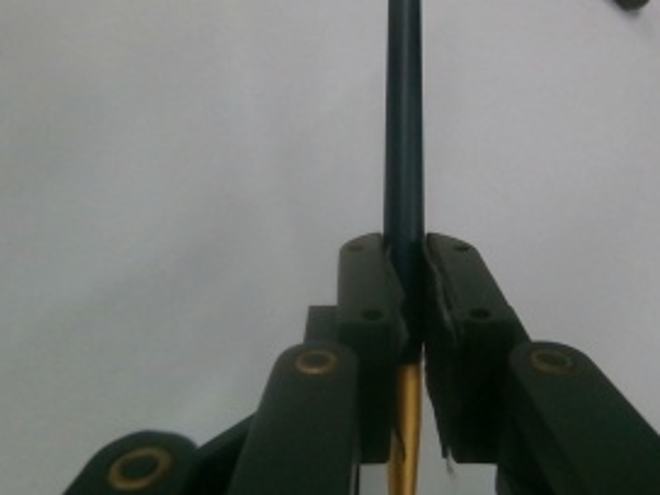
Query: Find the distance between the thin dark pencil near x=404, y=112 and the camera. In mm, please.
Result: 91 mm
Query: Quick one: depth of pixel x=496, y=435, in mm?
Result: 73 mm
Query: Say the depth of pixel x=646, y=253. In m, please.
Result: 0.178 m
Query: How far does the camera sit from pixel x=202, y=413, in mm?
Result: 132 mm
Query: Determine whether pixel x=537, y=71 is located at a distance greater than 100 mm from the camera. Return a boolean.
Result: true
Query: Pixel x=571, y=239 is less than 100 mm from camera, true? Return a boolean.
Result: false
